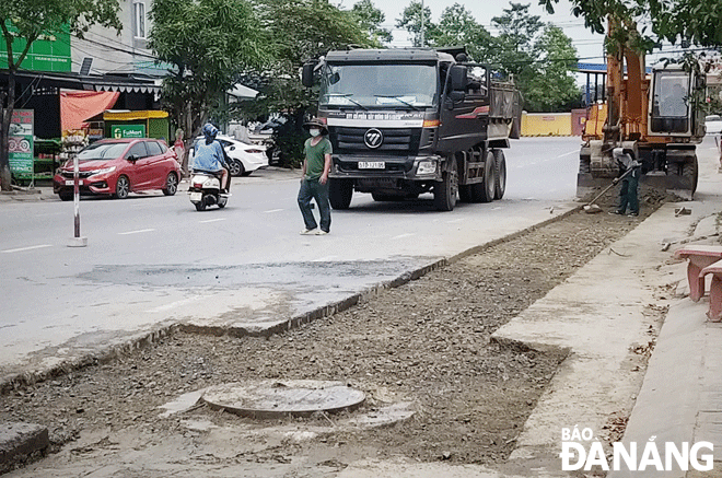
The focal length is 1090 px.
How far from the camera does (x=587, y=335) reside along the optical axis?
8.66m

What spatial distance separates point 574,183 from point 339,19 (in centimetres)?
1296

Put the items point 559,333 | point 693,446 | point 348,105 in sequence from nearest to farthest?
point 693,446 → point 559,333 → point 348,105

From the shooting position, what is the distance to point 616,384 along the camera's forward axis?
23.5 ft

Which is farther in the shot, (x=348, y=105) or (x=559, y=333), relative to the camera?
(x=348, y=105)

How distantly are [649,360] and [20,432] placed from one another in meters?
4.31

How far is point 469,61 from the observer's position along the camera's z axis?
23.6 metres

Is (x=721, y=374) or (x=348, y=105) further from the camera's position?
(x=348, y=105)

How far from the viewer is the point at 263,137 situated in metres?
59.4

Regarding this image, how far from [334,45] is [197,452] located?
3796 cm

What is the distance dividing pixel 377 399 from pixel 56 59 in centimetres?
2831

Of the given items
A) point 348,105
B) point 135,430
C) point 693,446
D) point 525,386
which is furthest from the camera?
point 348,105

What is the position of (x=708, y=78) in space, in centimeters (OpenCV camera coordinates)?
(800, -370, 2511)

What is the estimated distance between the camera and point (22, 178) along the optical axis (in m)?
28.9

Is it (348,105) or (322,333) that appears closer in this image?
(322,333)

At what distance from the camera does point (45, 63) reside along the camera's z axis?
106 feet

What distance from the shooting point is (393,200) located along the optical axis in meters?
25.2

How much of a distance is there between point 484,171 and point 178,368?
702 inches

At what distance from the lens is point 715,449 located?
5.03 m

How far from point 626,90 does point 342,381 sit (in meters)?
20.6

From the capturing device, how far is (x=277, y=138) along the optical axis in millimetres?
43906

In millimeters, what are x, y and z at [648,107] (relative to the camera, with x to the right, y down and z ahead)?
(6910, -3159, 26234)

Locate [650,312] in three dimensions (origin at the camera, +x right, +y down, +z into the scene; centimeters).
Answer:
(264, 67, 995)
